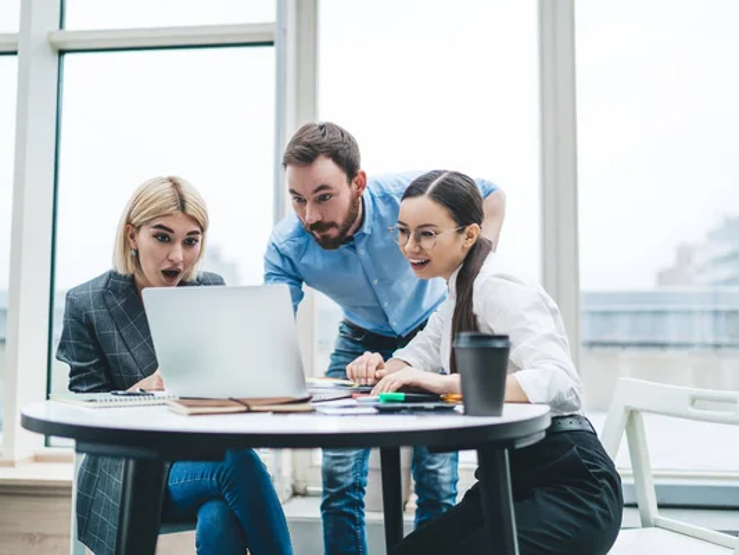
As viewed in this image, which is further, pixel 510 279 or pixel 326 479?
pixel 326 479

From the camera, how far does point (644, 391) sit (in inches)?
59.0

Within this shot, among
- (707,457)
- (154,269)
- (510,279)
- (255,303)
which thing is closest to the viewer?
(255,303)

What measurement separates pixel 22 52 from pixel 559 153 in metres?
2.05

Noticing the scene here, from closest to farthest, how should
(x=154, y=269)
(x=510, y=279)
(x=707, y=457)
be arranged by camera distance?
(x=510, y=279) < (x=154, y=269) < (x=707, y=457)

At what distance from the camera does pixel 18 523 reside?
2480mm

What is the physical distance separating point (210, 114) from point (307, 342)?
3.29 feet

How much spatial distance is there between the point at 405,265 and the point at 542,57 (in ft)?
3.63

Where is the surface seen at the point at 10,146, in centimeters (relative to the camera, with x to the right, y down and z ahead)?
(-146, -53, 301)

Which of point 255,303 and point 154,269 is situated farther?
point 154,269

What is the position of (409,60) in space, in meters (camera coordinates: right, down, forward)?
(0.15, -0.81, 2.78)

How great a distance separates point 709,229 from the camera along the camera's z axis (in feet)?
8.67

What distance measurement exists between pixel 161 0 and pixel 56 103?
590 mm

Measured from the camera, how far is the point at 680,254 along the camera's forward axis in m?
2.65

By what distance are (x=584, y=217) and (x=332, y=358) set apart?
3.64ft

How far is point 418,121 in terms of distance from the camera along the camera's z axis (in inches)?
109

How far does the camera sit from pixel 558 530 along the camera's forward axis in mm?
1156

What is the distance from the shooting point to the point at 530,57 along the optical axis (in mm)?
2720

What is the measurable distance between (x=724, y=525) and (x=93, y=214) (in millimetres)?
2511

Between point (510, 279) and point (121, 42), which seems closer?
point (510, 279)

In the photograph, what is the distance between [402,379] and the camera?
120 cm

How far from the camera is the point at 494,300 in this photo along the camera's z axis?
132 centimetres

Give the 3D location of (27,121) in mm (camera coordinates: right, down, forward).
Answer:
(-1288, -587, 2785)
